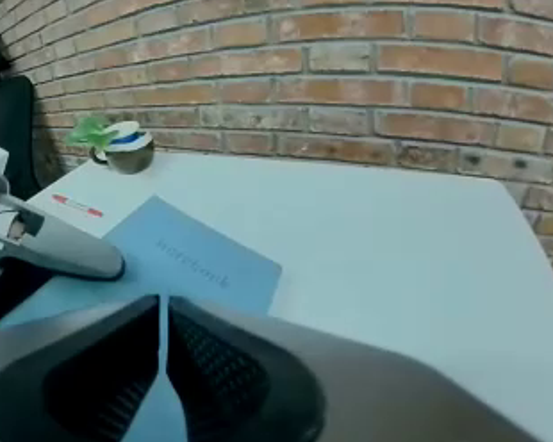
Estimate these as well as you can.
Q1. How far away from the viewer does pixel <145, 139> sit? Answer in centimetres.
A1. 43.5

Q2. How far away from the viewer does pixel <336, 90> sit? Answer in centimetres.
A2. 49.3

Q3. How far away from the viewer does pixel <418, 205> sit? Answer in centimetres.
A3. 38.4

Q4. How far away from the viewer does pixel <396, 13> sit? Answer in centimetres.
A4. 39.0

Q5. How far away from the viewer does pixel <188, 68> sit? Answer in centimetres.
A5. 51.1

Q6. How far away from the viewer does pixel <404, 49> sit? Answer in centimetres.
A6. 42.5

